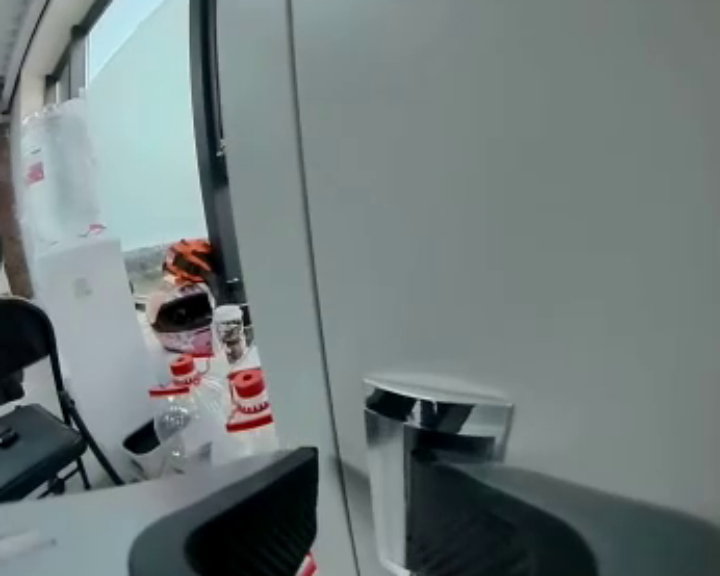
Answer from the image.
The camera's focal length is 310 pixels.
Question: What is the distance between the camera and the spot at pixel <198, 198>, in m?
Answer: 1.102 metres

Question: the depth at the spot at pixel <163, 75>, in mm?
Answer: 1064 millimetres

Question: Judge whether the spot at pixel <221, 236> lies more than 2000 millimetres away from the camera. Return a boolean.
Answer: false

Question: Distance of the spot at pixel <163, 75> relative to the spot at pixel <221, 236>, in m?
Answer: 0.794 metres

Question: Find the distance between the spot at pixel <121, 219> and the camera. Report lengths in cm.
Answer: 123.3 centimetres

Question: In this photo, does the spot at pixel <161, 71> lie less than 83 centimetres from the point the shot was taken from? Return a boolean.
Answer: false

